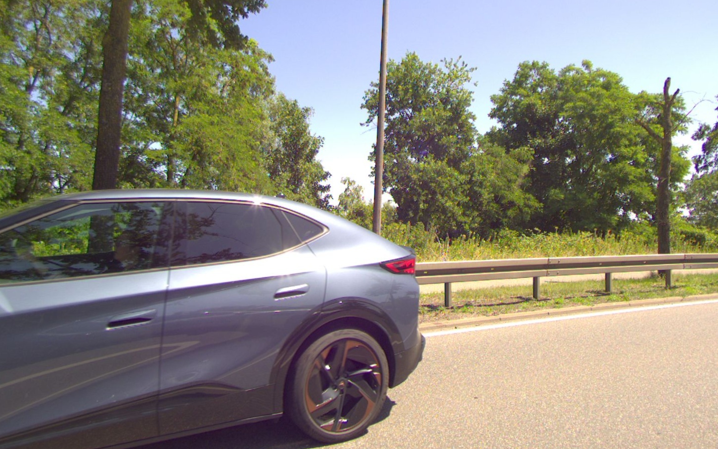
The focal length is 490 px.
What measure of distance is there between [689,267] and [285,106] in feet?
62.4

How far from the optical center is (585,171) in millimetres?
29650

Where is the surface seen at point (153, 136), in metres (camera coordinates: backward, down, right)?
(-18.11, -3.19, -7.72)

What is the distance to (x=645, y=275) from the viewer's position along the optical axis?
1159 centimetres

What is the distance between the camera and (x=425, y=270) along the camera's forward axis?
11.6 ft

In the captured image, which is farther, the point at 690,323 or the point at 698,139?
the point at 698,139

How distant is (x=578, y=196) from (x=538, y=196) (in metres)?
3.18

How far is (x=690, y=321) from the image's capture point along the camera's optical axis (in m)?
7.10

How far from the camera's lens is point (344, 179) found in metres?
46.4

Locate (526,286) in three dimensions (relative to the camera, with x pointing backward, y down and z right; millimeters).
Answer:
(-9528, 1148, 3199)

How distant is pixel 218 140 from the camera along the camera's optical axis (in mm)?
17981

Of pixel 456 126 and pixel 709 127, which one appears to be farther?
pixel 709 127

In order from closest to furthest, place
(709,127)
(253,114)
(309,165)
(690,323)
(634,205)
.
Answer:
1. (690,323)
2. (253,114)
3. (309,165)
4. (634,205)
5. (709,127)

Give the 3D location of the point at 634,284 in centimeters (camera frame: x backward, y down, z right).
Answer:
(-1036, 119, 570)

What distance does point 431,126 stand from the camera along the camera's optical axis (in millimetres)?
23720

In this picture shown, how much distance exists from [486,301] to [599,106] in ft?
76.8

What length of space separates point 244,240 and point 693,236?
2946cm

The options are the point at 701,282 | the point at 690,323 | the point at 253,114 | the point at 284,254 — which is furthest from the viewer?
the point at 253,114

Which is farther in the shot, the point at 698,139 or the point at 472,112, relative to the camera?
the point at 698,139

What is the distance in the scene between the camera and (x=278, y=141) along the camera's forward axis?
30.2 m

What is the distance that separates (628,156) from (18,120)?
28233 millimetres

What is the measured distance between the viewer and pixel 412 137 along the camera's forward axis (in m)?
24.8

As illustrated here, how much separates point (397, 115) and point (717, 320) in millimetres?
19482
